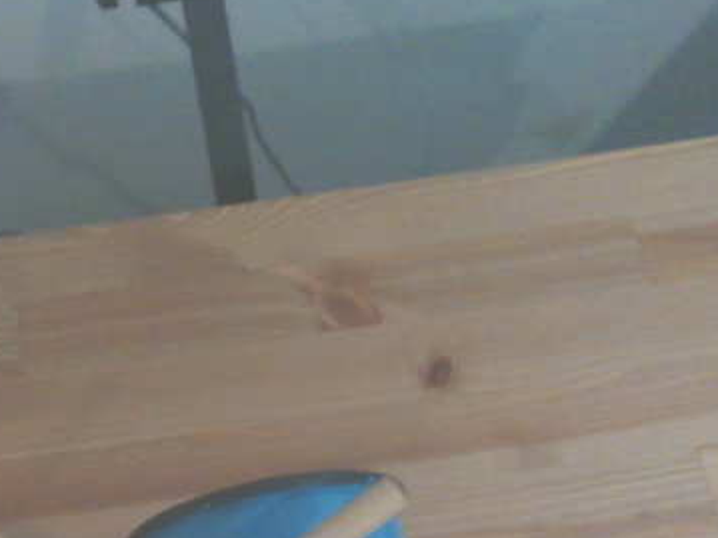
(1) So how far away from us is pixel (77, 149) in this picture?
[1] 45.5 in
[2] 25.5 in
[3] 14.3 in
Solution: 1
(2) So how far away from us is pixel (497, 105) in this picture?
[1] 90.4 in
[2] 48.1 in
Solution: 2
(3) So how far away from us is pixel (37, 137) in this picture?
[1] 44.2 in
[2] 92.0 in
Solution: 1
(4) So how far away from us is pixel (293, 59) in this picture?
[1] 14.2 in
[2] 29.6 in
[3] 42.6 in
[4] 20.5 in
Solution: 3
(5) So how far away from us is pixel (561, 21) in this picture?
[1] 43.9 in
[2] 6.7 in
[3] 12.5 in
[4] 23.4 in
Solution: 1
